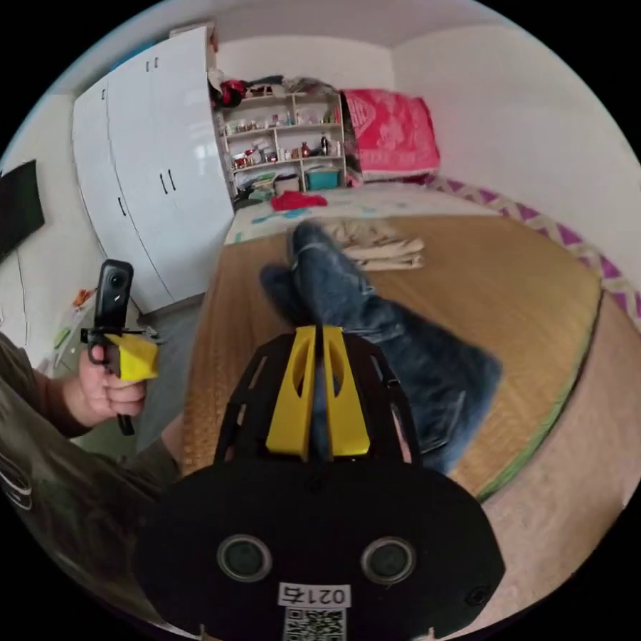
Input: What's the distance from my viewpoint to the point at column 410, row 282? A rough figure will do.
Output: about 0.60 m
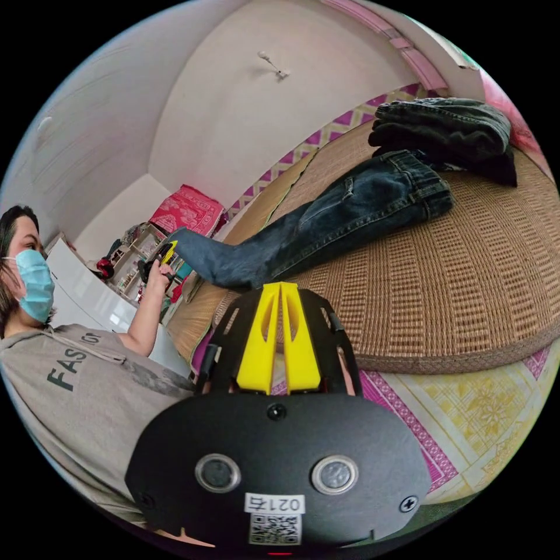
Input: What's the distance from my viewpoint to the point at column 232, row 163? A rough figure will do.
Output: about 2.13 m
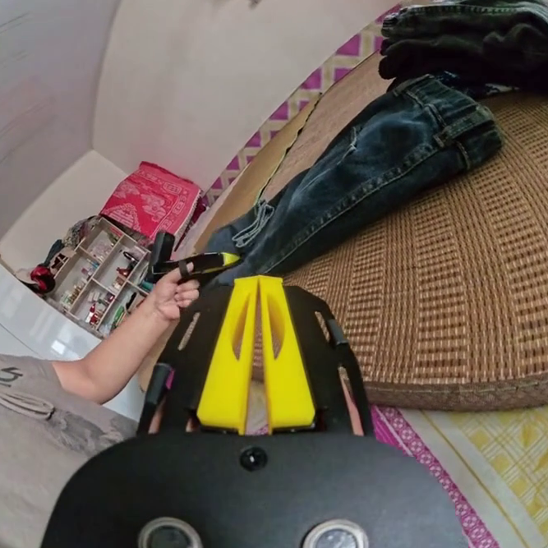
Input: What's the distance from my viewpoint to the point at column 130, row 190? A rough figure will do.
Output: about 2.84 m
